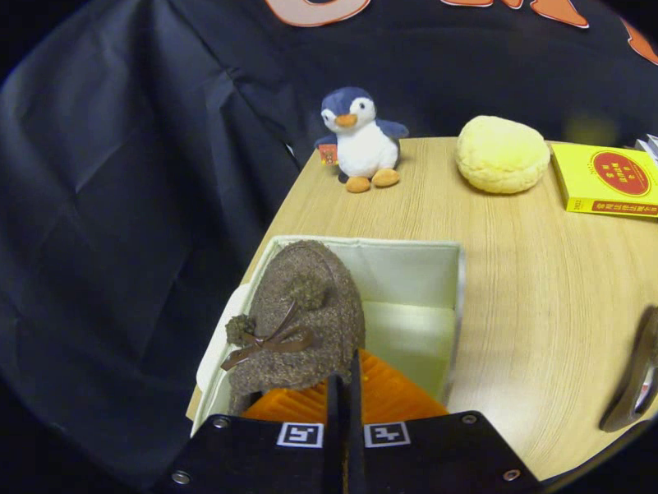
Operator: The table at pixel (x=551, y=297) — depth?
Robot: It's roughly 28.1 centimetres from the lens.
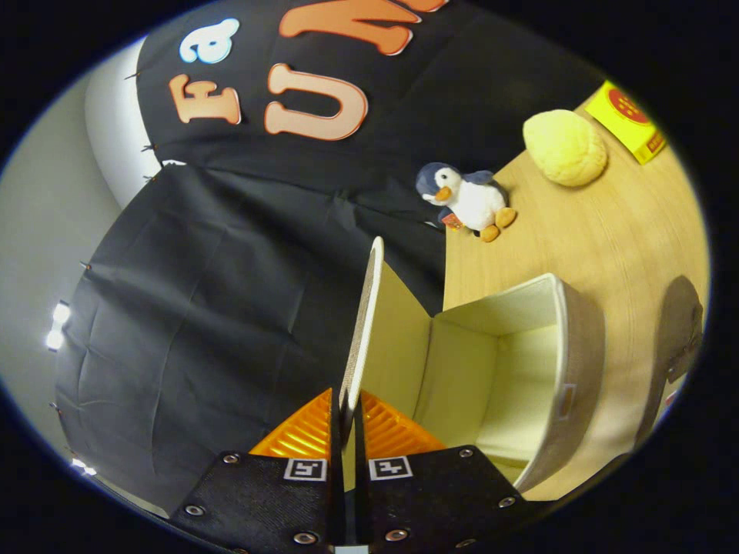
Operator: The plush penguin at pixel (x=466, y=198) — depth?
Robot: It's roughly 50.8 centimetres from the lens.
